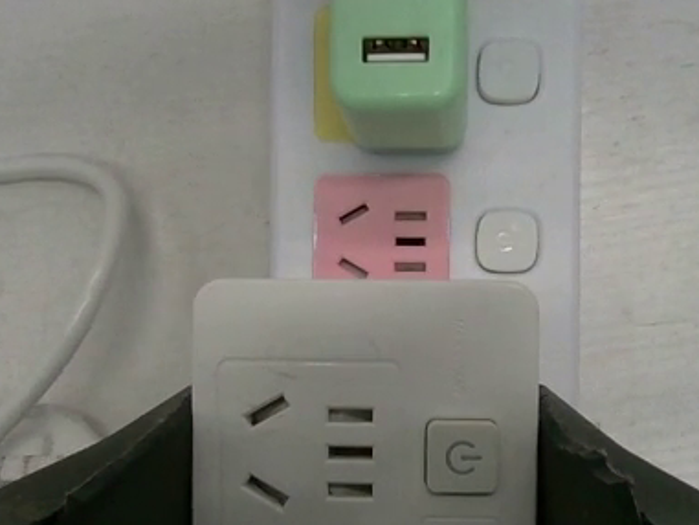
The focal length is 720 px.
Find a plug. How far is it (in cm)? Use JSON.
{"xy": [367, 408], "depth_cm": 11.9}
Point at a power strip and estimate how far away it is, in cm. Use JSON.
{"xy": [514, 175], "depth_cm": 17.6}
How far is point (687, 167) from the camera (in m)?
0.202
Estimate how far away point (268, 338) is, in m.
0.119
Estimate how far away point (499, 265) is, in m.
0.175
